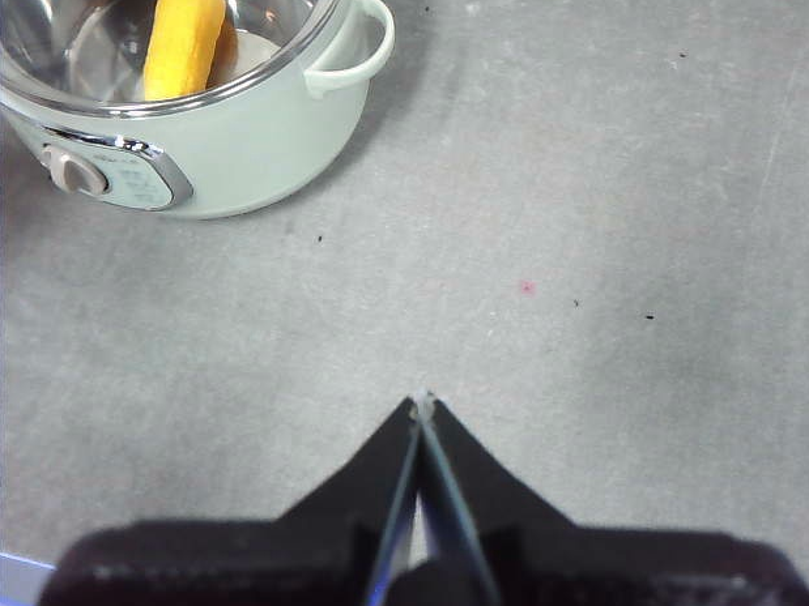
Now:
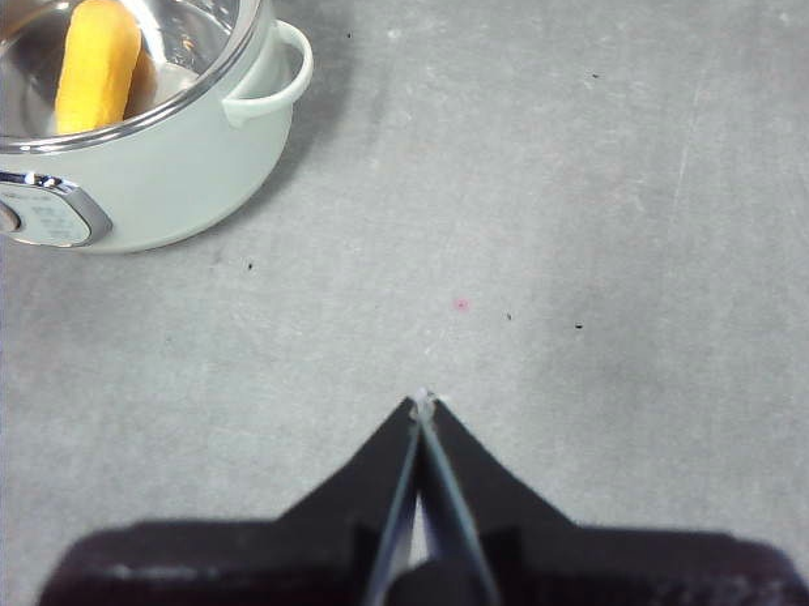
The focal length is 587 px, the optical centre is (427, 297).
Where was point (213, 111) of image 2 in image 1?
[295, 82]
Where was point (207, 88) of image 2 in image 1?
[290, 58]
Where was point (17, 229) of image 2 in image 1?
[105, 190]
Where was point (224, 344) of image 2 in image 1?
[292, 313]
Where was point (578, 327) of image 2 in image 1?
[649, 317]
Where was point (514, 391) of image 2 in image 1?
[577, 378]
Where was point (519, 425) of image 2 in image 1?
[581, 413]
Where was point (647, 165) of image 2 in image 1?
[734, 151]
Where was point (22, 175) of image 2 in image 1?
[113, 139]
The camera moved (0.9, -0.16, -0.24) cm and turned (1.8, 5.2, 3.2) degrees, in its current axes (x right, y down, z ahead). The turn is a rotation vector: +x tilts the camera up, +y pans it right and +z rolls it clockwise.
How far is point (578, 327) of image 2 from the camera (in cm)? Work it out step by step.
Match in image 1: (649, 317)
Lens distortion: small
Corrected for the turn = (649, 317) rotated by (-1.8, -5.2, -3.2) degrees = (591, 324)
Shift in x = 591 − 578 = 13 px
Pixels from centre = 591 − 427 = 164 px
Depth = (focal length × move right − pixels from centre × move ahead) ÷ shift = (587 × 0.9 − 164 × (-0.24)) ÷ 13 = (528.3 − (-39.36)) ÷ 13 = 567.66 ÷ 13 = 43.7 cm
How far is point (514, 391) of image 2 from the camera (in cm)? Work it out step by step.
Match in image 1: (577, 378)
Lens distortion: small
Corrected for the turn = (577, 378) rotated by (-1.8, -5.2, -3.2) degrees = (527, 388)
Shift in x = 527 − 514 = 13 px
Pixels from centre = 527 − 427 = 100 px
Depth = (focal length × move right − pixels from centre × move ahead) ÷ shift = (587 × 0.9 − 100 × (-0.24)) ÷ 13 = (528.3 − (-24)) ÷ 13 = 552.3 ÷ 13 = 42.5 cm
